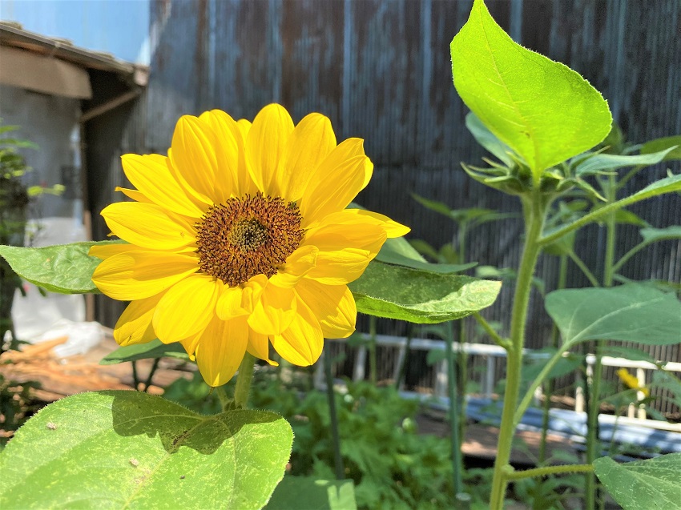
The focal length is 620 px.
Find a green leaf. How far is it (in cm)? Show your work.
Position in the image: (421, 294)
Opposite edges: (350, 289), (496, 297)
Apparent size = sqrt((496 - 350)**2 + (297 - 289)**2) = 146 px
Physical size ~ 6.5 cm
Distance = focal length * physical size / apparent size = 620 * 6.5 / 146 = 27.6 cm
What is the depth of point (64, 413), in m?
0.243
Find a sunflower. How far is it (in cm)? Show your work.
Position in the image: (241, 241)
Opposite edges: (114, 330), (371, 171)
Apparent size = sqrt((371 - 114)**2 + (330 - 171)**2) = 302 px
Physical size ~ 13.1 cm
Distance = focal length * physical size / apparent size = 620 * 13.1 / 302 = 26.9 cm
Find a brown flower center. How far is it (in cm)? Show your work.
Position in the image: (247, 237)
Opposite edges: (199, 257), (300, 216)
Apparent size = sqrt((300 - 199)**2 + (257 - 216)**2) = 109 px
Physical size ~ 5.1 cm
Distance = focal length * physical size / apparent size = 620 * 5.1 / 109 = 29.0 cm
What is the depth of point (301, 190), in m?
0.286
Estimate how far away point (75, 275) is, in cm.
28.0
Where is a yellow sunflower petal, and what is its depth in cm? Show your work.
Position in the image: (142, 273)
Opposite edges: (93, 281), (198, 264)
Apparent size = sqrt((198 - 93)**2 + (281 - 264)**2) = 106 px
Physical size ~ 4.4 cm
Distance = focal length * physical size / apparent size = 620 * 4.4 / 106 = 25.7 cm
